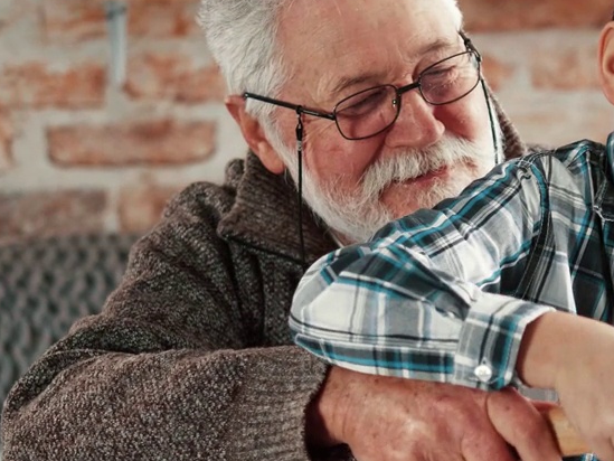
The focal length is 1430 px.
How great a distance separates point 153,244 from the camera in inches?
60.5

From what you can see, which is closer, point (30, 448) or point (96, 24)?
point (30, 448)

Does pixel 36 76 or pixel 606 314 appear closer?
pixel 606 314

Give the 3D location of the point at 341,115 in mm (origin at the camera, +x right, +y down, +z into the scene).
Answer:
(37, -119, 1505)

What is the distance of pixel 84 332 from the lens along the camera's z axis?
1423 millimetres

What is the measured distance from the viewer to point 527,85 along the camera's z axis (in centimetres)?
309

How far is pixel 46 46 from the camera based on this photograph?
9.62ft

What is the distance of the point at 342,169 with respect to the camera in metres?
1.50

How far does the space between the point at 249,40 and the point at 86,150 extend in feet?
4.70

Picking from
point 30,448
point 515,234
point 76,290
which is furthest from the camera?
point 76,290

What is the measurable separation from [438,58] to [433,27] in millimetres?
33

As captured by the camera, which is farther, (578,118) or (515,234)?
(578,118)

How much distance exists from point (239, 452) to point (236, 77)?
58 centimetres

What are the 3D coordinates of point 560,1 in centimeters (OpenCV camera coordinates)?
(54, -49, 307)

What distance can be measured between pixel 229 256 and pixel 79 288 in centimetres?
120

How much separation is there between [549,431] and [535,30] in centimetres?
220

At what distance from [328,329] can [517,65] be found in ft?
7.05

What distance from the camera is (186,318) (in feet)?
4.80

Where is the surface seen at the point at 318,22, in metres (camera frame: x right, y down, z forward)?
(0.01, -0.22, 1.52)

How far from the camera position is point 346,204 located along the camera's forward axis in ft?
4.91

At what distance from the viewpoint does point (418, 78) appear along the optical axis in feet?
4.89

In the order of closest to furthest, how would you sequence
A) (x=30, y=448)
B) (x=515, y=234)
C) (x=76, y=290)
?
(x=515, y=234) → (x=30, y=448) → (x=76, y=290)

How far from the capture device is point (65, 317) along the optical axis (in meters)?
2.67
